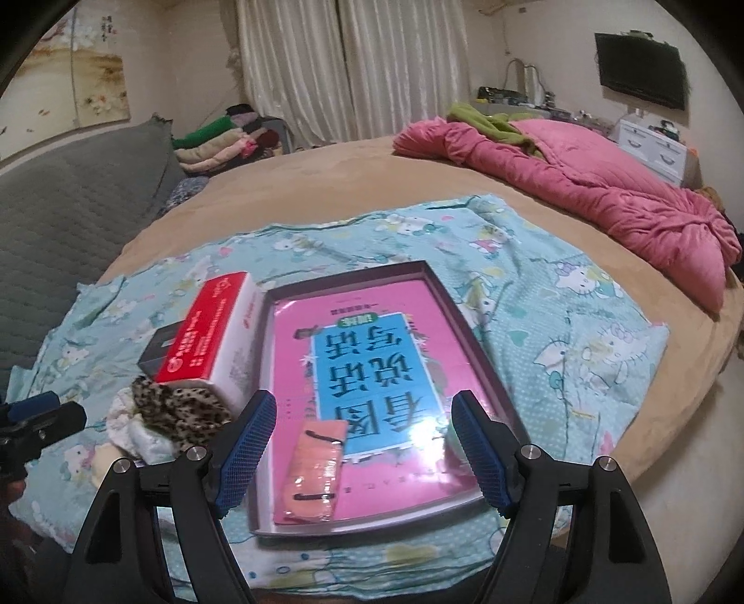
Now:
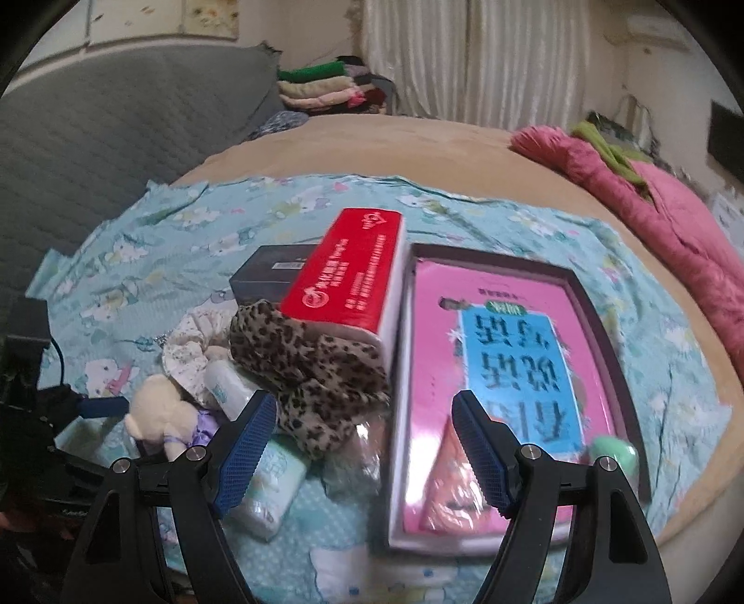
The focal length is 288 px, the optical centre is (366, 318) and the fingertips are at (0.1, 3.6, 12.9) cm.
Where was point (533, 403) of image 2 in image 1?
[382, 398]
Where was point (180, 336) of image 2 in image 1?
[113, 412]
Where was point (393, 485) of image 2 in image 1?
[258, 488]
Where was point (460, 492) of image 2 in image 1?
[309, 485]
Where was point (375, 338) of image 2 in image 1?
[207, 382]
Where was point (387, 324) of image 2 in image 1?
[223, 369]
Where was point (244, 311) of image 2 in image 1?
[132, 385]
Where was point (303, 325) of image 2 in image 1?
[162, 386]
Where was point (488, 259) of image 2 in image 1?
[337, 281]
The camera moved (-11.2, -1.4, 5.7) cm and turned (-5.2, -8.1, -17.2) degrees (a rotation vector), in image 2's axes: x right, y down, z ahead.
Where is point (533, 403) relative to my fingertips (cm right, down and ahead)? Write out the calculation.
Match in image 1: (382, 398)
Lens distortion: too large to triangulate
Depth ~ 21.3 cm
Right of the camera ~ 14.6 cm
Down from the camera ~ 7.4 cm
Offset = (right, down, depth) - fingertips = (14.6, 7.4, 21.3) - (0.1, 3.6, 12.9) = (14.5, 3.8, 8.4) cm
Between the fingers? no
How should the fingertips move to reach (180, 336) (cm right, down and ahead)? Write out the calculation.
Match in image 1: (113, 412)
Lens distortion: too large to triangulate
Depth ~ 20.5 cm
Right of the camera ~ -15.7 cm
Down from the camera ~ 1.5 cm
Offset = (right, down, depth) - fingertips = (-15.7, 1.5, 20.5) - (0.1, 3.6, 12.9) = (-15.8, -2.1, 7.6) cm
Between the fingers? no
